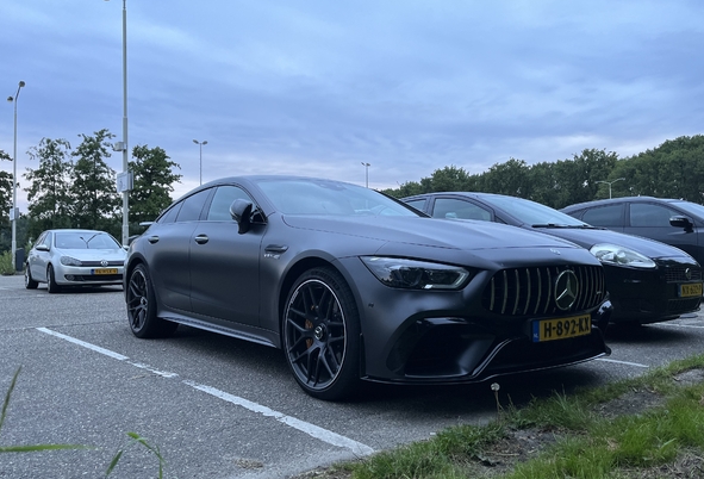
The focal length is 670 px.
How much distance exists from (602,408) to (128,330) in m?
4.76

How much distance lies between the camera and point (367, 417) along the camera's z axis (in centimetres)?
346

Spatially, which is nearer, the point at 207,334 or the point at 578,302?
the point at 578,302

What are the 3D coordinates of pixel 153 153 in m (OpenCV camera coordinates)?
(-17.63, -7.65, 59.53)

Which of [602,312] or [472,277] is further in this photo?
[602,312]

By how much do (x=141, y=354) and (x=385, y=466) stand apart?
11.0ft

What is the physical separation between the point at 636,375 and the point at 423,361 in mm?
1615

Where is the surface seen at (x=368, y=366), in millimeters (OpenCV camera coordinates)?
(86, 655, 3480)

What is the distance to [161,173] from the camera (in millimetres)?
59540

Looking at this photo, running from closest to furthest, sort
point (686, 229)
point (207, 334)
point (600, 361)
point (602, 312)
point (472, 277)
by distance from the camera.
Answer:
point (472, 277)
point (602, 312)
point (600, 361)
point (207, 334)
point (686, 229)

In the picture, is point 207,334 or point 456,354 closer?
point 456,354

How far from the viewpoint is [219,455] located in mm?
2853

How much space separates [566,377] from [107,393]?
2.82 meters

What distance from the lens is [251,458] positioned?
2826 mm

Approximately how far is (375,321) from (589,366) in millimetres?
1975

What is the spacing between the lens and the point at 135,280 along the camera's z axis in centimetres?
626

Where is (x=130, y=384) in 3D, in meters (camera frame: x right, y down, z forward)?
(-1.39, 0.91, 4.23)

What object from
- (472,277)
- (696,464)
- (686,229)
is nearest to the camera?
(696,464)

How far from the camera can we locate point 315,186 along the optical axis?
5.13 metres

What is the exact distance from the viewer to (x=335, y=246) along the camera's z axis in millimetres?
3811

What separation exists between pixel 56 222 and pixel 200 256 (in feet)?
167

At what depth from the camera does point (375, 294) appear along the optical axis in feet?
11.4

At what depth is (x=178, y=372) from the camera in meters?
4.61
